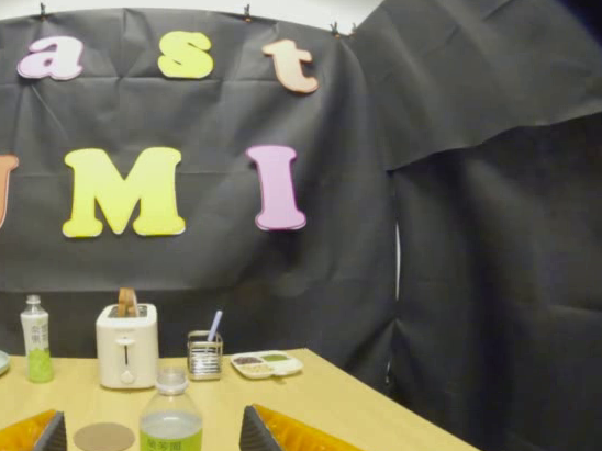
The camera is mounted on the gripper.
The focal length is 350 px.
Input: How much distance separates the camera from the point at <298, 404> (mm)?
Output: 572 mm
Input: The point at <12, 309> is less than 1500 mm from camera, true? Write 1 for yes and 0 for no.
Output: 1
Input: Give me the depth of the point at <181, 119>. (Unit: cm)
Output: 100.2 cm
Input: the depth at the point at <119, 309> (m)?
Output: 0.635 m
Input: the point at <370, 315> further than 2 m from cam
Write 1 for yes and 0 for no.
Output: 0
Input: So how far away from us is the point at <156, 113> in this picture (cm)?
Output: 96.8 cm
